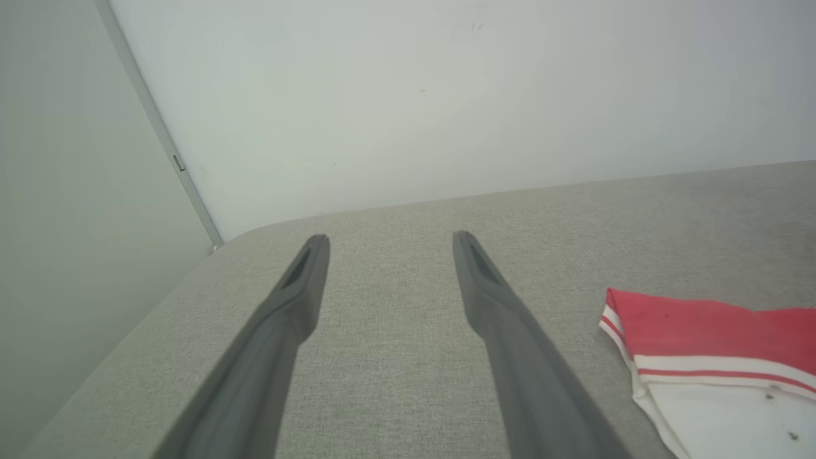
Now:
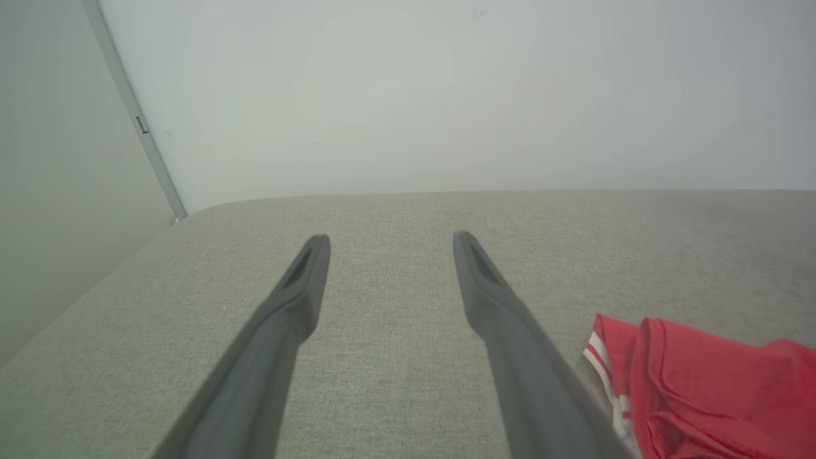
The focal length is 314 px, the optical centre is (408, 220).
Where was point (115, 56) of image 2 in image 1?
[152, 105]
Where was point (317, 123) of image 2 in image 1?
[336, 146]
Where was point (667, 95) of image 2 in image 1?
[669, 83]
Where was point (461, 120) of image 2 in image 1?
[470, 128]
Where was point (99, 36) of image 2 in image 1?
[137, 88]
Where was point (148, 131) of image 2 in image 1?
[184, 169]
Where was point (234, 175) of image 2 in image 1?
[264, 202]
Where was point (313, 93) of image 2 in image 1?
[330, 119]
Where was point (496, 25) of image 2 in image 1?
[494, 37]
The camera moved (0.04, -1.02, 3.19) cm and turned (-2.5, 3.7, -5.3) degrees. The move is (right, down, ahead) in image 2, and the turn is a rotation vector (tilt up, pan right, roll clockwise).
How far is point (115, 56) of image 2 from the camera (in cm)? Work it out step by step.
Match in image 1: (152, 105)
Lens distortion: too large to triangulate
Estimated depth ≈ 56.4 cm
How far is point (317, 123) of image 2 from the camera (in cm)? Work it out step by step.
Match in image 1: (336, 146)
Lens distortion: small
Without the rotation = (336, 146) rotated by (2.5, -3.7, 5.3) degrees = (321, 123)
Disparity in x = 321 − 317 = 4 px, too small to triangulate
Estimated depth ≈ 62.5 cm
